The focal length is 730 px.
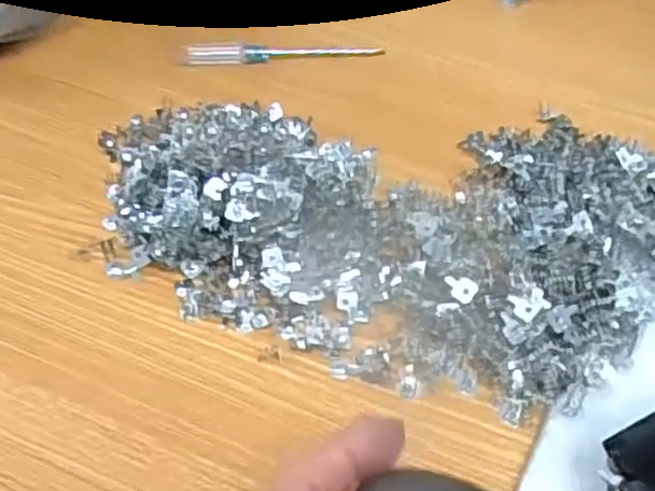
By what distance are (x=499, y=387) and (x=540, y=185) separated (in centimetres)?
11.1

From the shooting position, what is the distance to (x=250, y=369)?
0.31 m

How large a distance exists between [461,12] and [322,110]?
5.42 inches

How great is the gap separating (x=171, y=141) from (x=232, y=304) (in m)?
0.10

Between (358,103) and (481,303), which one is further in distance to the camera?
(358,103)

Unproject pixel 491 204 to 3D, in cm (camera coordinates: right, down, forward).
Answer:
(8.1, -2.0, 35.7)

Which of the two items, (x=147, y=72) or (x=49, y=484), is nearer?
(x=49, y=484)

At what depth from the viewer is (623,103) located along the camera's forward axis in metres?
0.42

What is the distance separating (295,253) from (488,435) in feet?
0.37

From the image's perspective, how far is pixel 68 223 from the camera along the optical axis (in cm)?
35.1

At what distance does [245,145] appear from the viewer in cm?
34.5

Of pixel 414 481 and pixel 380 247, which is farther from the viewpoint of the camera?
pixel 380 247

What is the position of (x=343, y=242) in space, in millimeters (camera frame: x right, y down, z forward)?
(7, -1, 333)

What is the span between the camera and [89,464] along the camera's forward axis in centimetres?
28.4

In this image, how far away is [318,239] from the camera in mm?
331

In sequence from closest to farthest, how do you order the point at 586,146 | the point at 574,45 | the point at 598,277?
the point at 598,277 → the point at 586,146 → the point at 574,45

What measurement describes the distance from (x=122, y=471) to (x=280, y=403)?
0.217ft

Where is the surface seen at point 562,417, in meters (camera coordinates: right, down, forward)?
(0.094, 0.069, 0.291)

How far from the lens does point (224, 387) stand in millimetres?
302

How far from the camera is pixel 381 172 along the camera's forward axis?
1.229 ft

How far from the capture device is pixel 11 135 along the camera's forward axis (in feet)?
1.27

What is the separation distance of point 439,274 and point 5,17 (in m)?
0.28

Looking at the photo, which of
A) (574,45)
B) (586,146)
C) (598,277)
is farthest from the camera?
(574,45)
